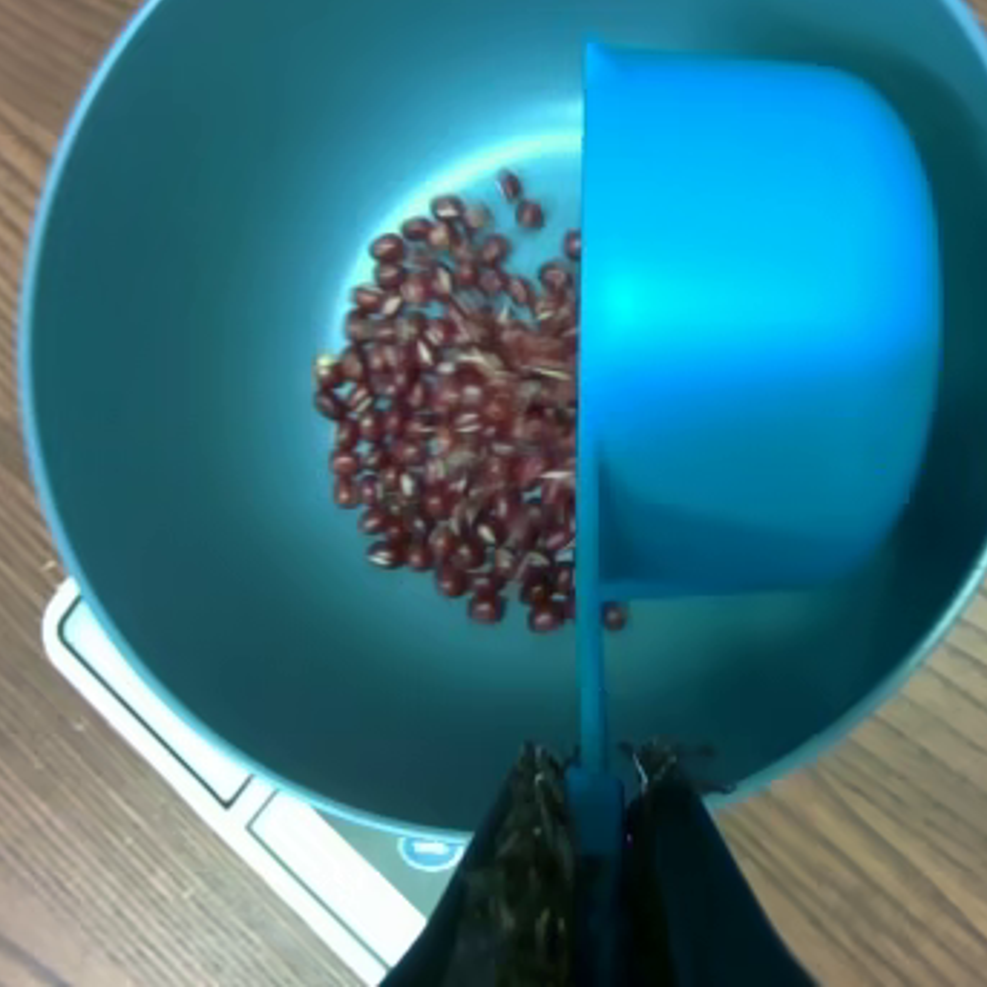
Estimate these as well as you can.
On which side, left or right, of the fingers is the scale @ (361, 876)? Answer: The answer is left.
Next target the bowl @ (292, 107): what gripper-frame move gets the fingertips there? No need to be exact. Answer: Move the gripper 69 millimeters left, 59 millimeters up and 131 millimeters forward.
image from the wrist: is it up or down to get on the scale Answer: Nudge it down.
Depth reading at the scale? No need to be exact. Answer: I'd say 228 millimeters.
